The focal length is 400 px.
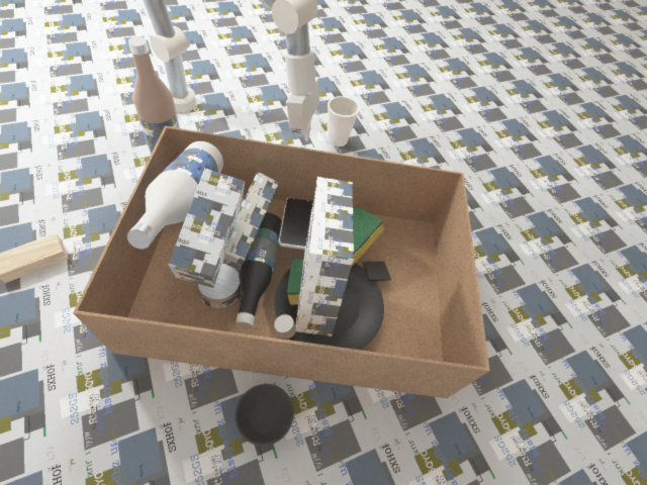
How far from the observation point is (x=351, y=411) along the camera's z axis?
695 mm

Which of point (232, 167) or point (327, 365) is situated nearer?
point (327, 365)

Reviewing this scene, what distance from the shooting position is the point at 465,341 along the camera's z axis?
0.67 m

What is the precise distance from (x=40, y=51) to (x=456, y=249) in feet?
4.09

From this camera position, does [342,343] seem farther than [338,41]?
No

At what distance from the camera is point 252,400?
676 millimetres

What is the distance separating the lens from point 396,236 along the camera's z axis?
2.996ft

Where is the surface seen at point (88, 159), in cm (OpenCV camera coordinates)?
(-54.9, -19.5, 94.1)

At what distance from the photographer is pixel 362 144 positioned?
1.07 meters

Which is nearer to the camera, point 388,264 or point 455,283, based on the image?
point 455,283

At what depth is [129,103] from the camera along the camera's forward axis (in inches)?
41.81

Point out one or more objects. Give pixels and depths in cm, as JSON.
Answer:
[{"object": "bottle", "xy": [258, 269], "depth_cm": 73.2}, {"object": "can", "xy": [222, 289], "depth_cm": 75.4}, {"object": "tile", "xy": [376, 271], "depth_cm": 83.4}, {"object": "box", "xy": [250, 219], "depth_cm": 74.3}]

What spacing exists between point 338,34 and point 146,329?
117.9cm

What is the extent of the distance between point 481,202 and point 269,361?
2.185 ft

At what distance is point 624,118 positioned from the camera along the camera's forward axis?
1.28 metres

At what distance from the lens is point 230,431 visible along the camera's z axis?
657 millimetres

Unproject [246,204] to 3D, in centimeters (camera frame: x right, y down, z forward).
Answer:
(-14.4, -7.1, 75.3)

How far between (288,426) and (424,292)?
0.38 m
